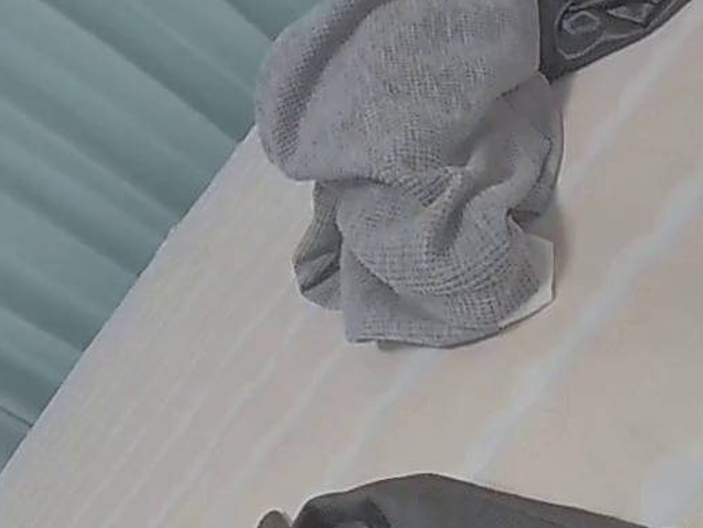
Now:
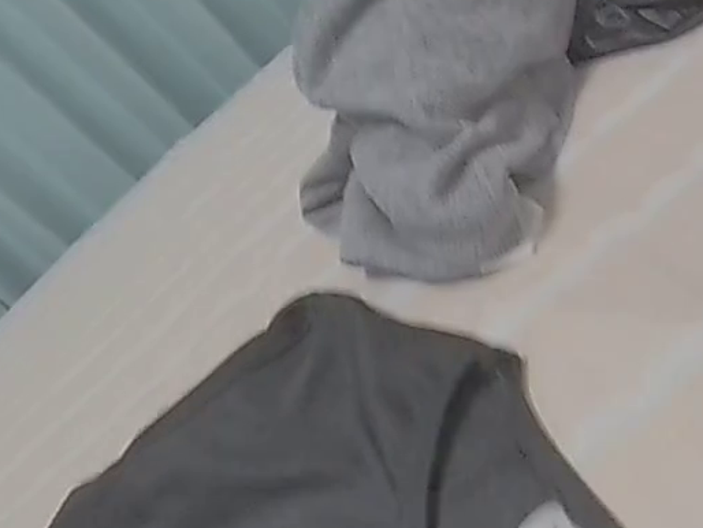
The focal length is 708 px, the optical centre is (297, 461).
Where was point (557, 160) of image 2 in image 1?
[557, 189]
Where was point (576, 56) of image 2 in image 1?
[552, 72]
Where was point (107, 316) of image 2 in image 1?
[125, 424]
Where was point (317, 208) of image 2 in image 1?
[315, 284]
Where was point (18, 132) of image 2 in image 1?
[13, 249]
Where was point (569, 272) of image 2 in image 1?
[598, 311]
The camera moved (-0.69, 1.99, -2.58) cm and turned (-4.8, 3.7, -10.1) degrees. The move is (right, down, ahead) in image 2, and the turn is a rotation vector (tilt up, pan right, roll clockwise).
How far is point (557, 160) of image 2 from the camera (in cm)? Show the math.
Same point in image 1: (557, 189)
Lens distortion: too large to triangulate
Estimated depth ≈ 32.6 cm
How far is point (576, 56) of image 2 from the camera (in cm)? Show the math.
Same point in image 1: (552, 72)
Lens distortion: too large to triangulate
Estimated depth ≈ 36.5 cm
